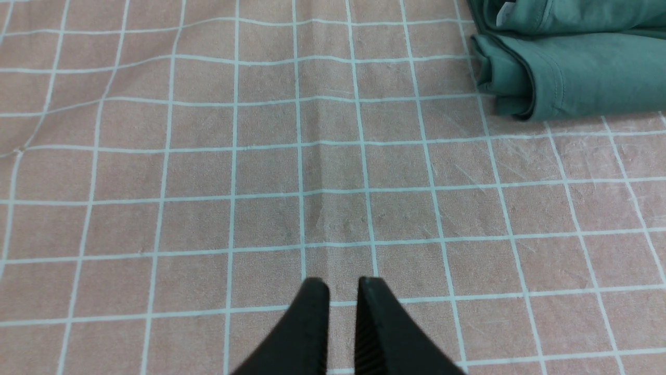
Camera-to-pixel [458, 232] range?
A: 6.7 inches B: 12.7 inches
B
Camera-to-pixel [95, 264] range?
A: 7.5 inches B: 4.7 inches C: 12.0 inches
C
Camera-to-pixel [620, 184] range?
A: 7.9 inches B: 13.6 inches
B
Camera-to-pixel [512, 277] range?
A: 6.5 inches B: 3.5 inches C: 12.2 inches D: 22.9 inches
C
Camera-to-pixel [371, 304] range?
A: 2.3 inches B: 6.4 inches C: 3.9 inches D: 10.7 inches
C
